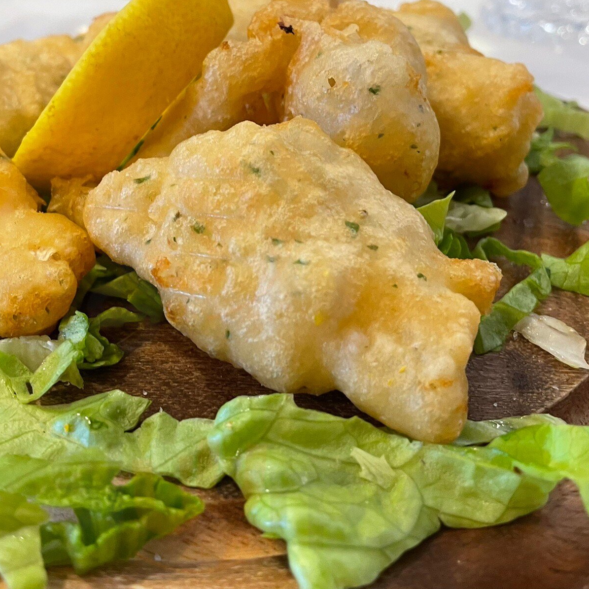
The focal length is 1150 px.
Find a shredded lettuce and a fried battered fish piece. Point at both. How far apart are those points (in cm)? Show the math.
Shredded lettuce: pixel (10, 421), depth ~ 24.5 cm
Fried battered fish piece: pixel (299, 270), depth ~ 24.0 cm
Offset in the image plane ~ 6.9 cm
Depth offset = 24.5 - 24.0 = 0.5 cm
Total distance = sqrt(offset in the image plane**2 + depth offset**2) = sqrt(6.9**2 + 0.5**2) = 6.9 cm
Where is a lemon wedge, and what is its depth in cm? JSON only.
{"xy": [128, 75], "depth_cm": 29.2}
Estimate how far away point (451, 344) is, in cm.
23.0
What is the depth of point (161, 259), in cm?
25.5
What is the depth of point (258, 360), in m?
0.24
